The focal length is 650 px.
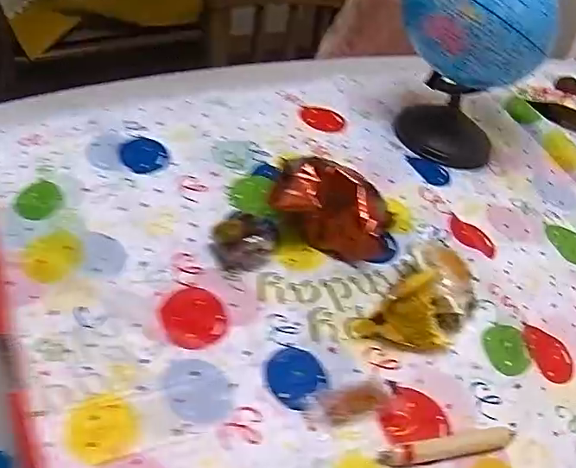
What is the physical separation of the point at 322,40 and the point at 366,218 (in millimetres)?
649

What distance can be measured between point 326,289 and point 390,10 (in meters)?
0.654

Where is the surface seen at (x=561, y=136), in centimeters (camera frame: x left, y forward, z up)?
(-27.9, 61.5, 10.6)

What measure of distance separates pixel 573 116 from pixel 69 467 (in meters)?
0.638

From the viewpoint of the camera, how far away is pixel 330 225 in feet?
1.455

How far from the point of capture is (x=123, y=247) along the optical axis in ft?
1.407

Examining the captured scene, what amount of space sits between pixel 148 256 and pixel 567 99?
1.704 ft

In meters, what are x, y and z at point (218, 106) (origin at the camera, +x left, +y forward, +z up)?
(0.061, 0.588, 0.118)

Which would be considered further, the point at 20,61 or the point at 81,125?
the point at 20,61

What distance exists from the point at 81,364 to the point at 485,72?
38.3 cm

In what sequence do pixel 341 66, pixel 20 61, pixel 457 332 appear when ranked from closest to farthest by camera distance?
1. pixel 457 332
2. pixel 341 66
3. pixel 20 61

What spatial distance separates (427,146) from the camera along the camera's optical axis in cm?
57.8

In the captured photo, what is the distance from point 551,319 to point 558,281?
0.149 feet

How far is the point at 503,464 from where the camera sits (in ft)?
1.133

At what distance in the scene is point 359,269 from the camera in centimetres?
44.9

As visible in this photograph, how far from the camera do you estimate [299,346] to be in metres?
0.387

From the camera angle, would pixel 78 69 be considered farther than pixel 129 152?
Yes

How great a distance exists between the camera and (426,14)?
0.498 metres

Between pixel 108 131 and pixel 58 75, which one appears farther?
pixel 58 75

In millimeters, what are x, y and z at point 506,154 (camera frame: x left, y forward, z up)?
(-215, 610, 82)

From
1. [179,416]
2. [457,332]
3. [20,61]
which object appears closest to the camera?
[179,416]

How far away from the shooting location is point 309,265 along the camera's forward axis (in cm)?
44.3

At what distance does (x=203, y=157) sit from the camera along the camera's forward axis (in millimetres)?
521
